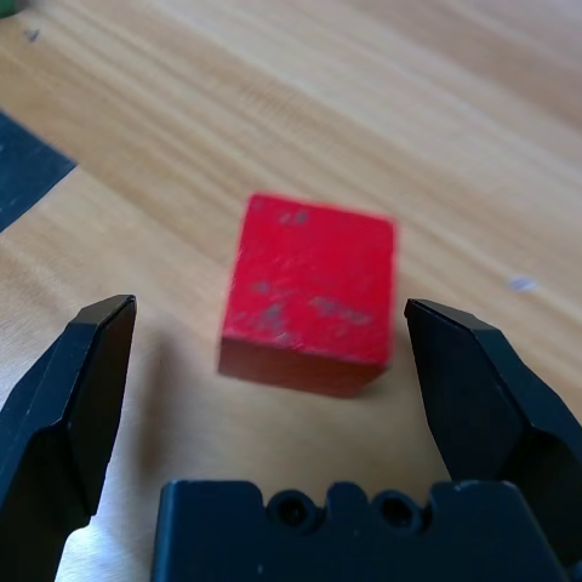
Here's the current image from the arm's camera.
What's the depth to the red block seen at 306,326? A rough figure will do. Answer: Close to 11 centimetres.
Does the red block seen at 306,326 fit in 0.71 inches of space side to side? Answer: no
